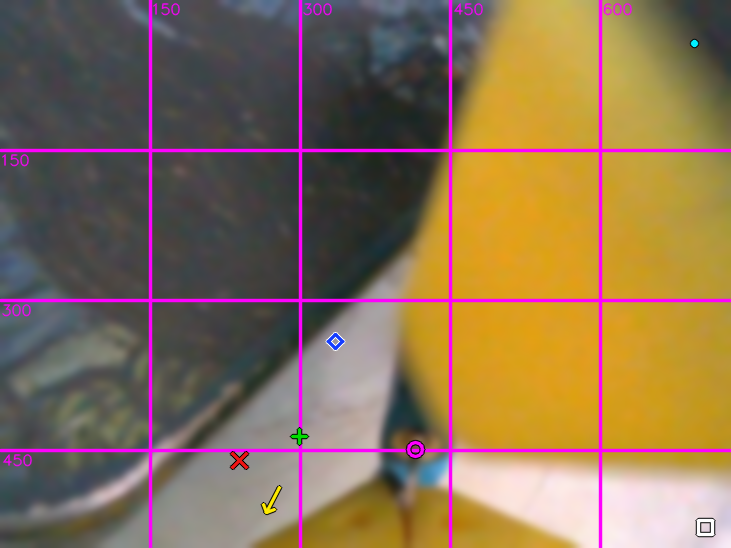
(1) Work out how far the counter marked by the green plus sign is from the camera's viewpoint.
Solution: The camera is separated from the counter marked by the green plus sign by 13.6 cm.
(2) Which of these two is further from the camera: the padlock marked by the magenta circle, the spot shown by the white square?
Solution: Of the padlock marked by the magenta circle and the spot shown by the white square, the one with the larger depth is the spot shown by the white square.
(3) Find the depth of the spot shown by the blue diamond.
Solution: The depth of the spot shown by the blue diamond is 15.3 cm.
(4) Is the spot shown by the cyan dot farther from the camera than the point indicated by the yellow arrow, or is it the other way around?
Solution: Of the spot shown by the cyan dot and the point indicated by the yellow arrow, the more distant from the viewpoint is the point indicated by the yellow arrow.
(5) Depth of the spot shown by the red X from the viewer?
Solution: The camera sees the spot shown by the red X at a depth of 12.8 cm.
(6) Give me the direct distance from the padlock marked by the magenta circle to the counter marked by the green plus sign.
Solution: In the real scene, the padlock marked by the magenta circle and the counter marked by the green plus sign are separated by 5.0 cm, point to point.
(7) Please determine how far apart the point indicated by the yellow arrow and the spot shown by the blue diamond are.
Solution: The vector from the point indicated by the yellow arrow to the spot shown by the blue diamond has a length of 4.3 cm.
